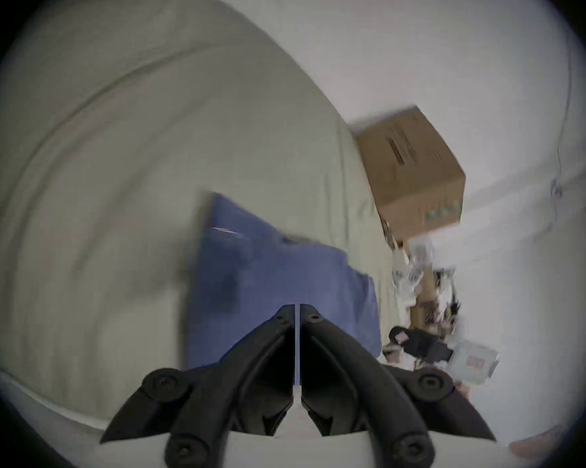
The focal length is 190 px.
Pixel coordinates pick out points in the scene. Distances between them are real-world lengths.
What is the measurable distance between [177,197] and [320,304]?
22.0 cm

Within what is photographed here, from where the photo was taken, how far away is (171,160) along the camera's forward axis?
5.77 inches

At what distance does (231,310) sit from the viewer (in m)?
0.15

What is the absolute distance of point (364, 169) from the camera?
3.056ft

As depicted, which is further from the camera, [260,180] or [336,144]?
[336,144]

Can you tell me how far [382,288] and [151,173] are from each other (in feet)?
2.10

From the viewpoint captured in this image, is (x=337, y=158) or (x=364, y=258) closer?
(x=364, y=258)

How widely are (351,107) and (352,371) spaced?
125.1 cm

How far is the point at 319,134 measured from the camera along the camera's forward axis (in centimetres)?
50.2

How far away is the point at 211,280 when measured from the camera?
0.490 feet

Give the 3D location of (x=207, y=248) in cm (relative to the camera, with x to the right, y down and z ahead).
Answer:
(-7.4, 1.3, 15.5)

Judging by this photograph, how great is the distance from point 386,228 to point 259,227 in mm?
884

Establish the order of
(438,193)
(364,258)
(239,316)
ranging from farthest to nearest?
(438,193)
(364,258)
(239,316)

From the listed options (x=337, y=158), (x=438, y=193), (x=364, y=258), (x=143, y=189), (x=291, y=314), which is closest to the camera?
(x=291, y=314)

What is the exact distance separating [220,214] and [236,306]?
0.283ft

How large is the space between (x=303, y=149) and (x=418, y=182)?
720mm

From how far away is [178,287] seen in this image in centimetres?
12.7

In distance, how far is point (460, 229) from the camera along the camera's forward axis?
58.76 inches

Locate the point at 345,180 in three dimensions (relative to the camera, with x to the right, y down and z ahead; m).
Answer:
(0.154, -0.158, 0.537)

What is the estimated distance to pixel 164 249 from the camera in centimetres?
12.6

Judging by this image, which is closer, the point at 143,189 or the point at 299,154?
the point at 143,189

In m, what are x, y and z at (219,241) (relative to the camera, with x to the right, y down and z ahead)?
(-0.067, 0.007, 0.164)

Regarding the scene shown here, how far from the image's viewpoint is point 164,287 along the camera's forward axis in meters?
0.12
